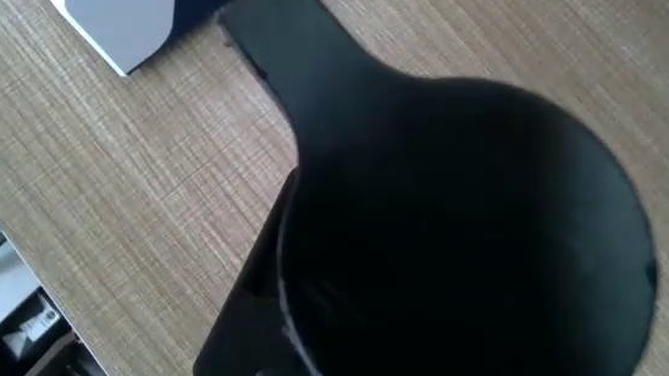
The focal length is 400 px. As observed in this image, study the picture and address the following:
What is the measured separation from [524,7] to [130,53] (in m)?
0.179

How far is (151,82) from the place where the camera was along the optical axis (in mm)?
184

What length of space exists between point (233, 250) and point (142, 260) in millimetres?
39

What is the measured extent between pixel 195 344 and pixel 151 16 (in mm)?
133

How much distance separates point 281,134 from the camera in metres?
0.179

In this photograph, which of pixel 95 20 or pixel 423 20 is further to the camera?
pixel 423 20

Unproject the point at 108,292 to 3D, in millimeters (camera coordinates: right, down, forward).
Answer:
(-94, 43, 168)

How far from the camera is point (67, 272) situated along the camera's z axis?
0.557ft

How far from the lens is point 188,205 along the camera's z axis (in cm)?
17.4

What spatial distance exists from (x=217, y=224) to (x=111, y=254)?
46 millimetres

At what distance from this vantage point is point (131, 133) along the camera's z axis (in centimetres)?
18.0

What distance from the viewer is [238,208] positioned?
17.3cm

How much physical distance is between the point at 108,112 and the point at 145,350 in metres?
0.105

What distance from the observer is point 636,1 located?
187mm

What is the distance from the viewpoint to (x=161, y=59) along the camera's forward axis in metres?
0.186

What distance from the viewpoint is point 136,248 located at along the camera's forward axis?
17.1cm

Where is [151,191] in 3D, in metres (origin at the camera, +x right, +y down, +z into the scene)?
(-0.079, 0.001, 0.175)

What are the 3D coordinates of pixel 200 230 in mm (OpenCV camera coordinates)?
(-57, 18, 172)

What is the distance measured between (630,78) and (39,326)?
934 millimetres
